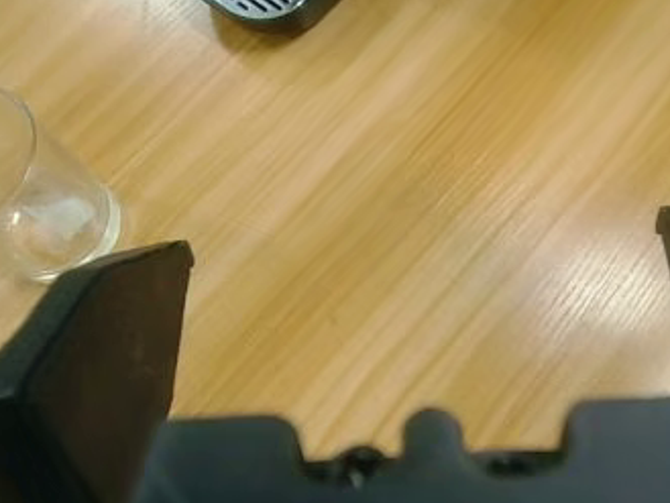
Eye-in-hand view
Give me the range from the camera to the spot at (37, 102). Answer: ~15.5 inches
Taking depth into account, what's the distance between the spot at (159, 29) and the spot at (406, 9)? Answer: ~6.0 inches
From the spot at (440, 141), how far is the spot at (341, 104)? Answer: ~2.5 inches
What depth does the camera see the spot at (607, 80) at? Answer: ~13.7 inches
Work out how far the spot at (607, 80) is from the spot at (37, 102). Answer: ~13.4 inches
